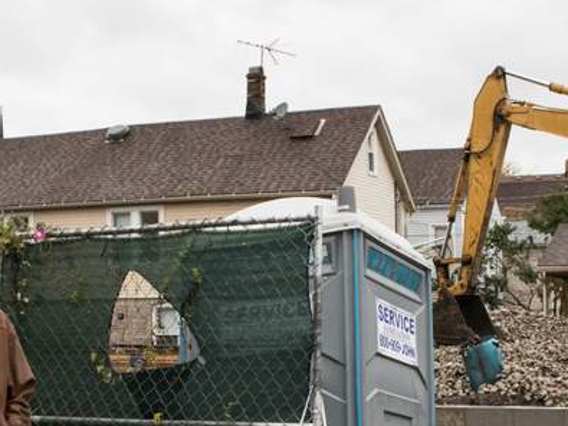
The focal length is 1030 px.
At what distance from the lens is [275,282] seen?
496 centimetres

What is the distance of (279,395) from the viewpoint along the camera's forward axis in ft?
16.0

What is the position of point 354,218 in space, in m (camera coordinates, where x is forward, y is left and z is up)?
(5.31, -0.36, -0.03)

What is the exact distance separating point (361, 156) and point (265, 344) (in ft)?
86.8

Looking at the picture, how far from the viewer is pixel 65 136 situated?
3566 centimetres

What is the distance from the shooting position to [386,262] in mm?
5590

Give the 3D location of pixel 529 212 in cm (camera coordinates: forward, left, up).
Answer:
(4869, -1158, 1)

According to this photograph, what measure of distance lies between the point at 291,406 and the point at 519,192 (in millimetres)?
73235

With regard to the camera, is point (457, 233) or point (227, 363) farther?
point (457, 233)

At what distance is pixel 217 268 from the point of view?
5.12m

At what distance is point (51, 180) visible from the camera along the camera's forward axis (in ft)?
108

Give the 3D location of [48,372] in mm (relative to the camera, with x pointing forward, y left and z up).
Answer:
(5491, 1263, -852)

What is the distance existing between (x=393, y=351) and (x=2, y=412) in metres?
2.34

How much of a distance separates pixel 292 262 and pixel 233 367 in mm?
602

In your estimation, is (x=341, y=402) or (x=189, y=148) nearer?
(x=341, y=402)

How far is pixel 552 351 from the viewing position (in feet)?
67.7

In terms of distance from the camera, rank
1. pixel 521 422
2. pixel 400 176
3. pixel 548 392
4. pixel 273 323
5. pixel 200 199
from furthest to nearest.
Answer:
pixel 400 176 → pixel 200 199 → pixel 548 392 → pixel 521 422 → pixel 273 323

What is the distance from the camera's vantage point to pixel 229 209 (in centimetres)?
3006

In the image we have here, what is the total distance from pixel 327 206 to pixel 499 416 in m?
6.51

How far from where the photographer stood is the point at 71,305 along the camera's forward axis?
5457 mm

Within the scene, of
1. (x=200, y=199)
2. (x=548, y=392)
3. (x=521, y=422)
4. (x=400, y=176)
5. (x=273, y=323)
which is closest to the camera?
(x=273, y=323)

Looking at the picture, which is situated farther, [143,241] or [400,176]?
[400,176]

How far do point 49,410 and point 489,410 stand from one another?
706 cm
